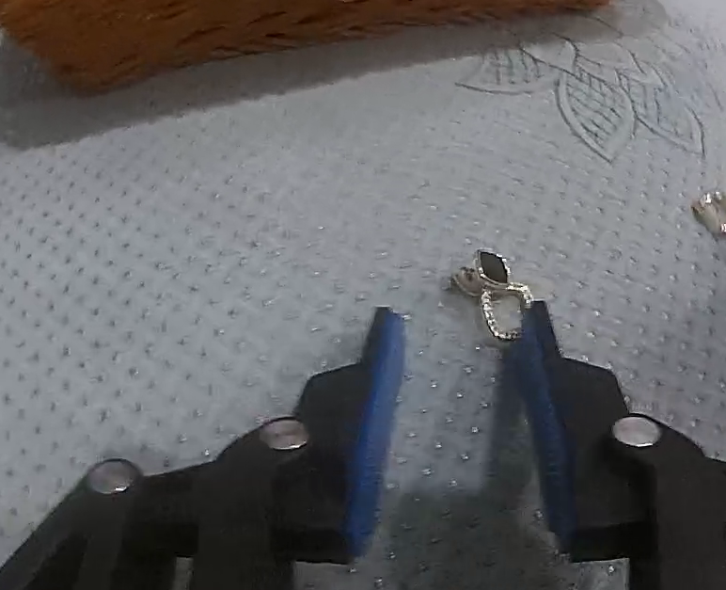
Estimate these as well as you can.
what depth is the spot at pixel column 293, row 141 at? Around 165 millimeters.
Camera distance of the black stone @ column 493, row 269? Around 140 millimeters.
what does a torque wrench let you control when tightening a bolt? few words The torque applied
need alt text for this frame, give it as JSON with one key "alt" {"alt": "Open robot gripper over a small piece of silver jewelry on a pale textured cloth, with something brown and furry at the top"}
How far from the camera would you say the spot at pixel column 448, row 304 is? Around 136 millimeters.
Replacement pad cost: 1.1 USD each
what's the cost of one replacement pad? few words 1.1 USD
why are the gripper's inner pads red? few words They're blue, not red.
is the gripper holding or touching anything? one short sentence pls The jaws are open with nothing gripped, though the right one is at or very near a small silver jewelry piece.
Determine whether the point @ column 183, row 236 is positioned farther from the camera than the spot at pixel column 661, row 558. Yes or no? Yes.
